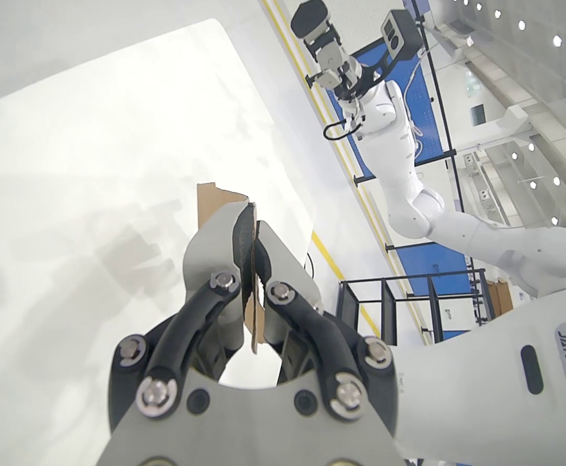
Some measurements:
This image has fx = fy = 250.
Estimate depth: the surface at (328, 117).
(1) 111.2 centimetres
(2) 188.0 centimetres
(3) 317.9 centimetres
(3) 317.9 centimetres
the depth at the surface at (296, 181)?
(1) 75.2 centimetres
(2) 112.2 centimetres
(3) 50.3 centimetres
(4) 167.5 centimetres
(1) 75.2 centimetres
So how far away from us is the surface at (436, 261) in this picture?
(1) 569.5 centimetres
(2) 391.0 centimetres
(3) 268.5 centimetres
(2) 391.0 centimetres
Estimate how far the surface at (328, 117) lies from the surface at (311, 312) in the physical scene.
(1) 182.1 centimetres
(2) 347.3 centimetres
(2) 347.3 centimetres
